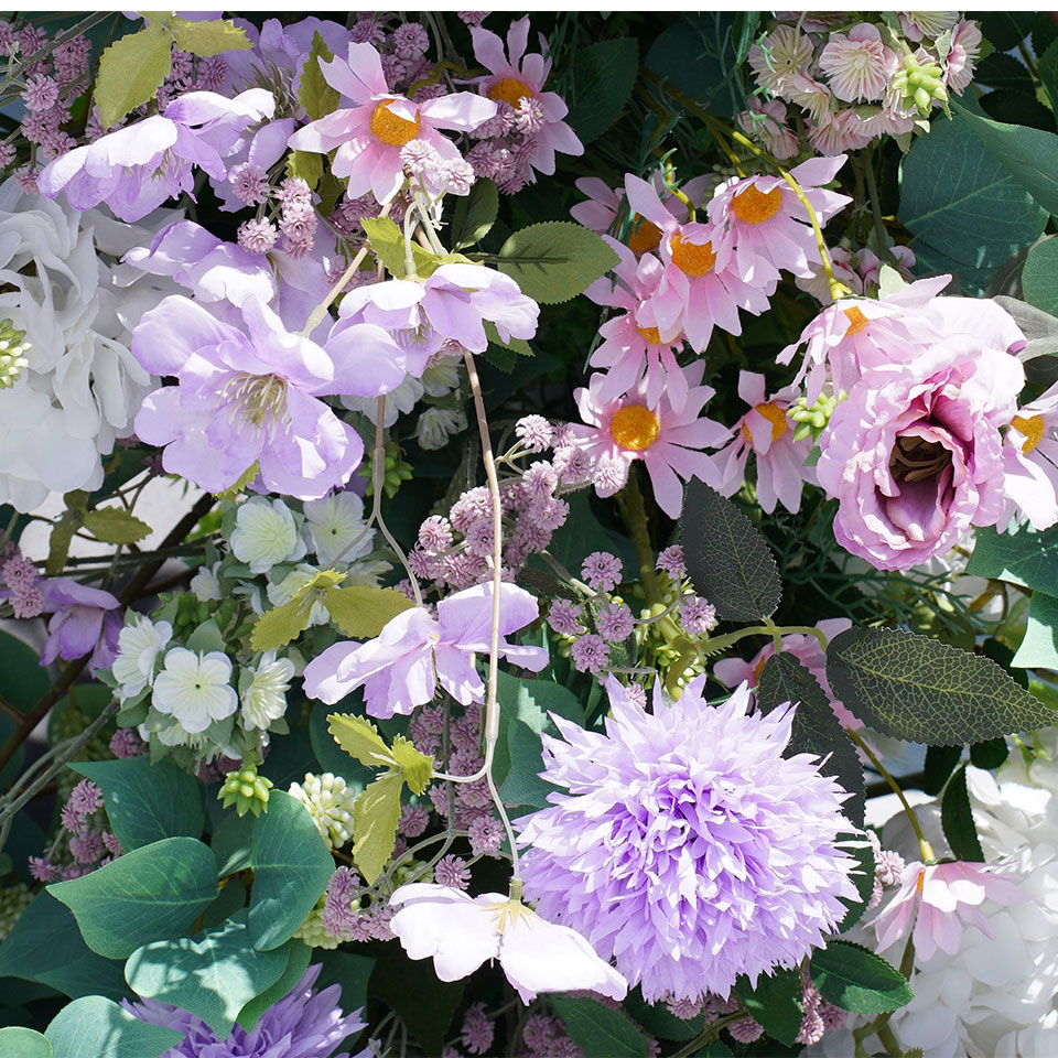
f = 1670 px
The physical width of the spiky purple flower ball at (690, 842) comes out to 0.090 metres.
distance from the pink blossom cluster at (856, 77) to the pointed green leaf at (142, 895) is roughly 0.320 metres
Measured in 3D, the distance from the spiky purple flower ball at (690, 842) to the artificial flower stem at (899, 794) is 0.127 metres.
Measured along its longest side, the pink blossom cluster at (856, 77) is about 0.072 metres.
